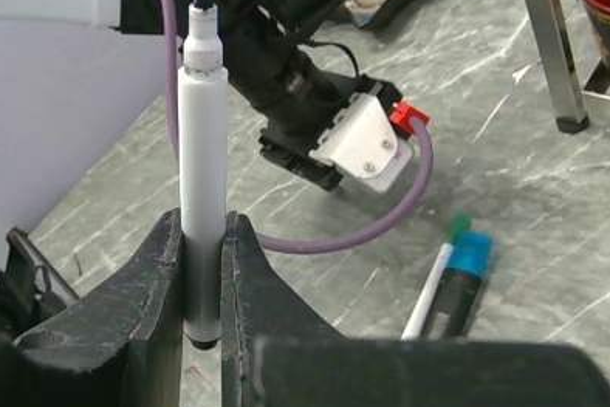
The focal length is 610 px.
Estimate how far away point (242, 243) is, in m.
0.117
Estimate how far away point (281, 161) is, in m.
0.512
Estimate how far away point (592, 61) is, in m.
0.513
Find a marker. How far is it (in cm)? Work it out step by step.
Location: (451, 314)
Opposite edges: (441, 280), (479, 292)
Size in pixels = sqrt((479 - 441)^2 + (292 - 280)^2) = 40 px
Physical size: about 2.7 cm
Depth = focal length * physical size / size in pixels = 610 * 2.7 / 40 = 41.2 cm
